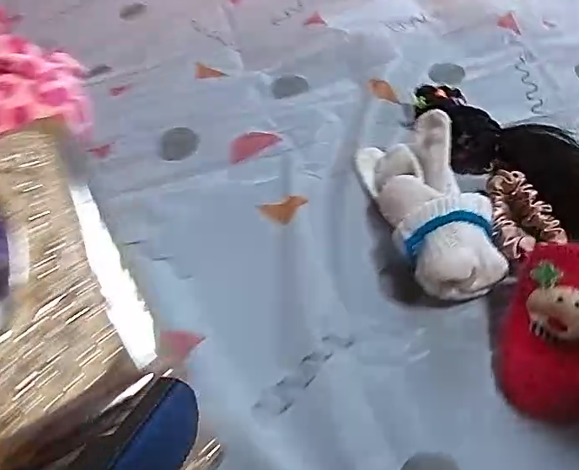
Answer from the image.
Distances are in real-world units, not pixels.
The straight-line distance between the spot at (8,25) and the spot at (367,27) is 418 mm.
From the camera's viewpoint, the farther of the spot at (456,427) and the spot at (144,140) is the spot at (144,140).
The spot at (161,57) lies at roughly 454 mm from the camera.
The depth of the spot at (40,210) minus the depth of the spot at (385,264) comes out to -100 mm.
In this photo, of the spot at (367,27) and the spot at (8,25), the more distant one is the spot at (8,25).
